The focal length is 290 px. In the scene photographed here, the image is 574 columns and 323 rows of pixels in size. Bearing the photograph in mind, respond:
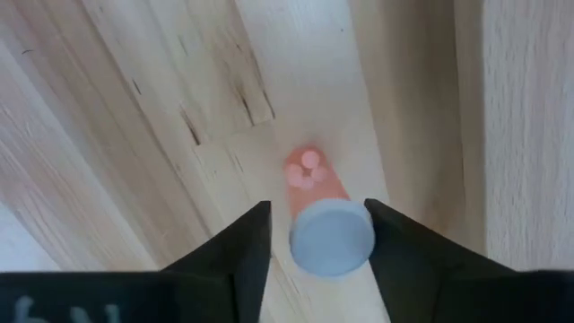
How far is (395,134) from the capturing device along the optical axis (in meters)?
0.148

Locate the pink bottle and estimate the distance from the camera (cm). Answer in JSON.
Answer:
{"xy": [325, 223], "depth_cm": 8.9}

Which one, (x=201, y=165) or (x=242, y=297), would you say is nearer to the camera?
(x=242, y=297)

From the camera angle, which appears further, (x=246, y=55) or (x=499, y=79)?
(x=246, y=55)

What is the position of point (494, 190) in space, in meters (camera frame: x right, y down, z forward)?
(0.079, 0.011, 0.112)

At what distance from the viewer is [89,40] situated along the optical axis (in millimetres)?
115

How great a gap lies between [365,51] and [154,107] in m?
0.095

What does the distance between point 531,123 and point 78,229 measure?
200 millimetres

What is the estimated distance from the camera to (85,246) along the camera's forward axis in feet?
0.494

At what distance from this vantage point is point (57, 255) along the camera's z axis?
0.151m

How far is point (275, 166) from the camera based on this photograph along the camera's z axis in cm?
14.7

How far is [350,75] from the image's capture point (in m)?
0.134

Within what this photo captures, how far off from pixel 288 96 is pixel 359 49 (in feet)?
0.122

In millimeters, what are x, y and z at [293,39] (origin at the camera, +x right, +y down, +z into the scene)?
(2, -52, 124)

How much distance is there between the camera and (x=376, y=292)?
0.627 ft

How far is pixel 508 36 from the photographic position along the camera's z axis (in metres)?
0.089

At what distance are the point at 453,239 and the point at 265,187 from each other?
0.403 ft

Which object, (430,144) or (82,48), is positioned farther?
(430,144)
